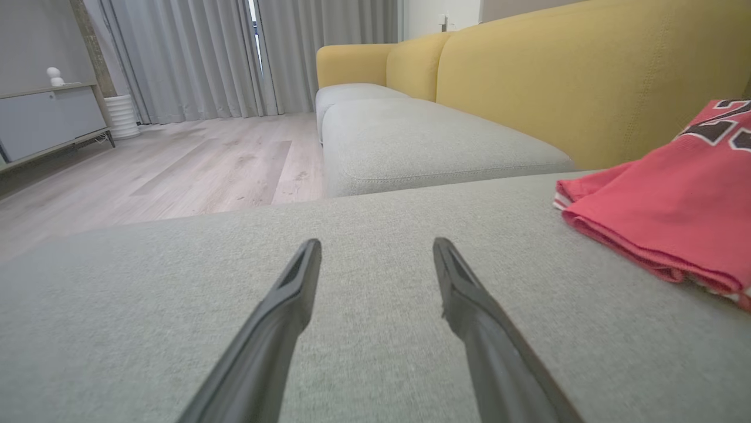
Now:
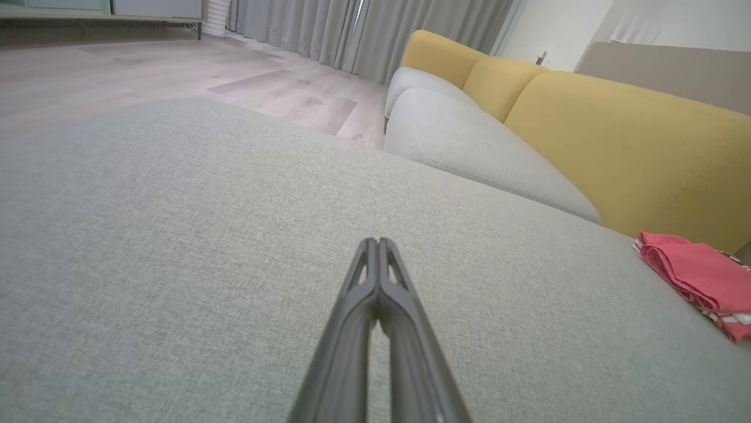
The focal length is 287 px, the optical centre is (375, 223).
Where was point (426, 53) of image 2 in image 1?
[336, 66]
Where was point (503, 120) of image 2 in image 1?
[434, 98]
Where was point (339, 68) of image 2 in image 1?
[264, 114]
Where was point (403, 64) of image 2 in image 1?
[321, 86]
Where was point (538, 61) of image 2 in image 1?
[443, 28]
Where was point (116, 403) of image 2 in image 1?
out of view
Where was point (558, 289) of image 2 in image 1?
[571, 337]
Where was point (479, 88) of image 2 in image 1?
[400, 77]
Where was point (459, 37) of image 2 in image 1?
[362, 37]
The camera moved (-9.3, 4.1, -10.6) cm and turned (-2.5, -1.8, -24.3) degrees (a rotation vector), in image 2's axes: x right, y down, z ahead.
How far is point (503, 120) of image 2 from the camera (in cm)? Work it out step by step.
In image 1: (434, 98)
Lens distortion: small
Without the rotation = (434, 98) rotated by (2.5, 1.8, 24.3) degrees = (495, 120)
Parallax in x = 495 - 503 = -8 px, too small to triangulate
Estimated depth ≈ 163.6 cm
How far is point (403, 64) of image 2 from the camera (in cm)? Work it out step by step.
In image 1: (321, 86)
Lens distortion: small
Without the rotation = (321, 86) rotated by (2.5, 1.8, 24.3) degrees = (394, 62)
Parallax in x = 394 - 403 = -9 px, too small to triangulate
Estimated depth ≈ 263.4 cm
